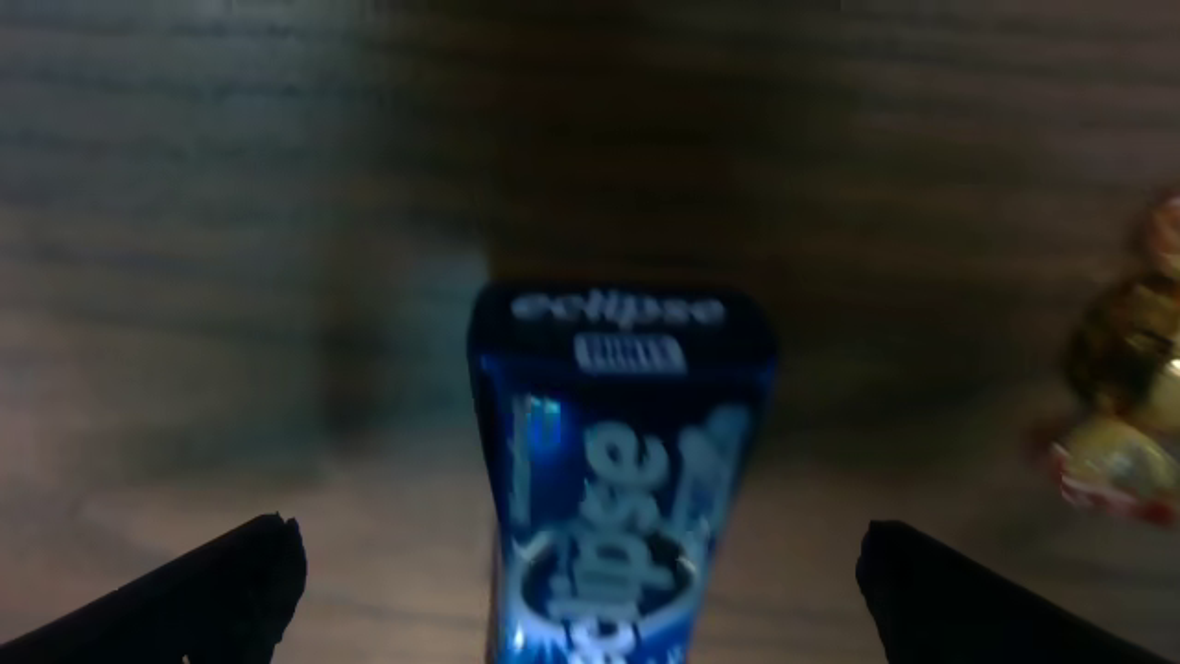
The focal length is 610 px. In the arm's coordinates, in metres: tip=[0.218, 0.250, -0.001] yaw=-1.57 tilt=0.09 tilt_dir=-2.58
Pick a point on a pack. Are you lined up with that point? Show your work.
Pack: pixel (618, 487)
Where the gripper would land: (588, 523)
Offset right in the picture ≈ 0.004 m
Offset up in the picture ≈ 0.019 m
Picture right, in the arm's axes = (cos(yaw), sin(yaw)) = (cos(-1.57), sin(-1.57)) = (0.001, -1.000)
Picture up, in the arm's axes = (-sin(yaw), cos(yaw)) = (1.000, 0.001)
Move = offset right × picture right + offset up × picture up = 0.004 × (0.001, -1.000) + 0.019 × (1.000, 0.001) = (0.019, -0.004) m
Goal = tip + move = (0.218, 0.250) + (0.019, -0.004) = (0.237, 0.246) m
Distance to move = √(0.019² + (-0.004)²) = 0.019 m
Lined up (within 0.02 m)? 0.019 < 0.02, so yes
